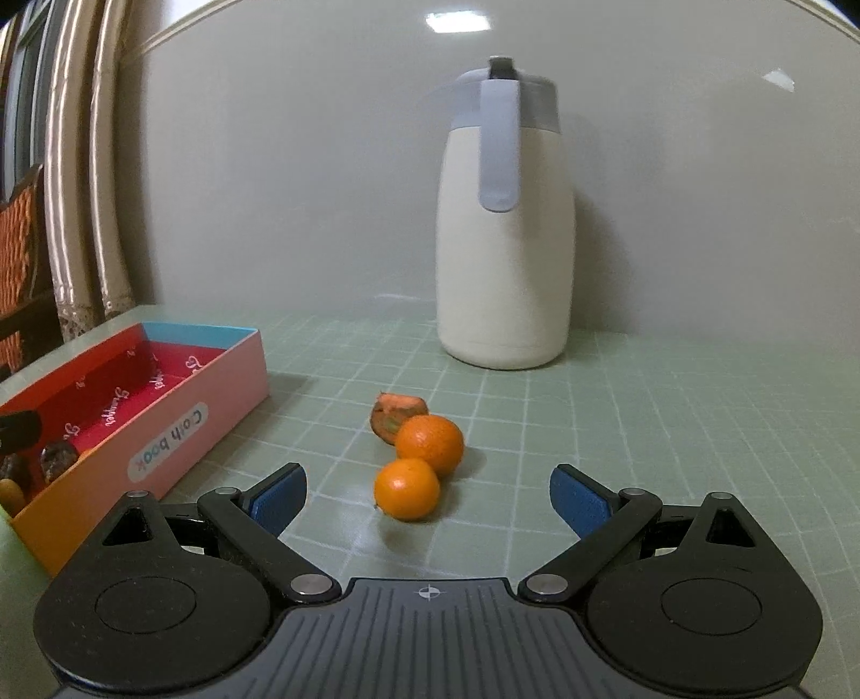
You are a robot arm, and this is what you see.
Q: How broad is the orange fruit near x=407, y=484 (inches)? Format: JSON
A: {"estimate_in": 1.3}
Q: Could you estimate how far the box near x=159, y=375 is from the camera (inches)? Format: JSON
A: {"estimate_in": 13.6}
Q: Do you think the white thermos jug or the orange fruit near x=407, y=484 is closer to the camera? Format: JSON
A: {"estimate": "orange fruit"}
